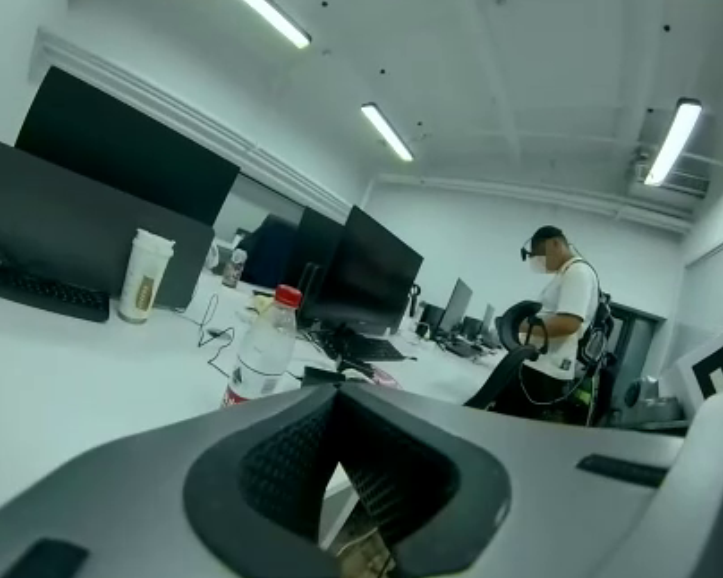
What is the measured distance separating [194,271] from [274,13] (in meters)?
2.388

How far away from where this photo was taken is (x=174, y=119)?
2089mm

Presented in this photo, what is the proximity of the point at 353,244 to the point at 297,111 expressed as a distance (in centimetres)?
334.2

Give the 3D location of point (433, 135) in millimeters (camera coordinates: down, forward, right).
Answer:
(-2216, 3539, 1107)

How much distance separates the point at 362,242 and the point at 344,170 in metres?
3.726

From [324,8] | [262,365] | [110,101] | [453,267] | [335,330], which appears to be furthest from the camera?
[453,267]

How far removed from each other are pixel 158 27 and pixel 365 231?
10.588 ft

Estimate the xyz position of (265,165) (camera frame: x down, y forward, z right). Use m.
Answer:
(-1.582, 3.089, -1.214)

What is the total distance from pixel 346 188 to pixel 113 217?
4.156 metres

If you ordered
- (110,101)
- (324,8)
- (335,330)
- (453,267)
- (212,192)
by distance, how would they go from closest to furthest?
(110,101)
(212,192)
(335,330)
(324,8)
(453,267)

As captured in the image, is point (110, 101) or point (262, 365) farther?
point (110, 101)

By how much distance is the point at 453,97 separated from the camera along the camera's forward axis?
270.9 centimetres

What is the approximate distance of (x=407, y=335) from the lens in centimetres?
169.7

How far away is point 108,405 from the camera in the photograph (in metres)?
0.246

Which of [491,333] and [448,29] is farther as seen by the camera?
[491,333]

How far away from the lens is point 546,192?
3153 mm

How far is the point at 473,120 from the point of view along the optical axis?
9.858 ft

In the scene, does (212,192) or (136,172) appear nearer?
(136,172)

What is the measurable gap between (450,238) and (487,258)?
24.25 inches

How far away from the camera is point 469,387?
1084 millimetres

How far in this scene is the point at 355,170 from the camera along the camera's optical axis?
4.301 meters

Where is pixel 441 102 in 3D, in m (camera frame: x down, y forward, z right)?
(-2.280, 2.870, 1.050)

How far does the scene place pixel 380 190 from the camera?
459.6 cm
